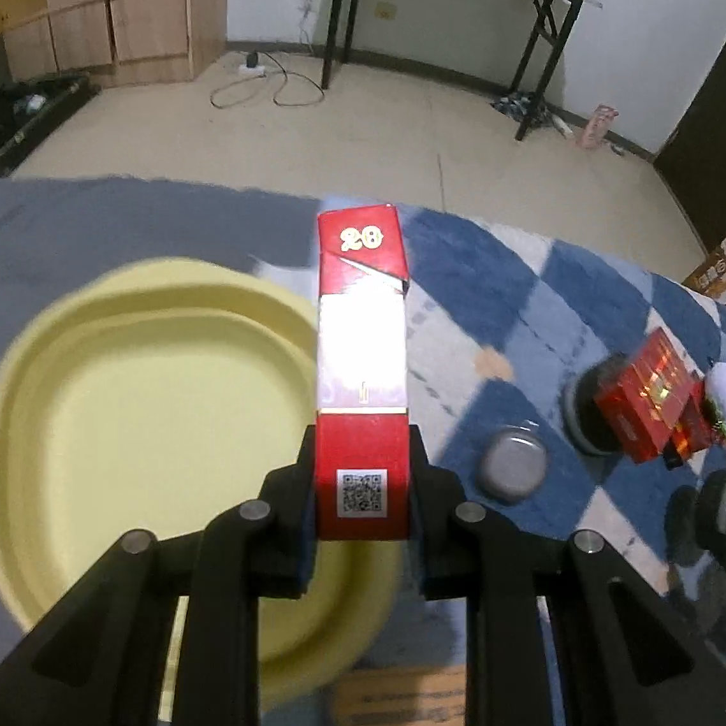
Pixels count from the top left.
If the empty yellow tray at pixel (x=44, y=365) were slid straight up to the top edge of the photo, would it still be in the left half?
A) yes
B) no
A) yes

Would you be wrong to say the empty yellow tray at pixel (x=44, y=365) is in neither the centre nor the right of the picture?
A) yes
B) no
B) no

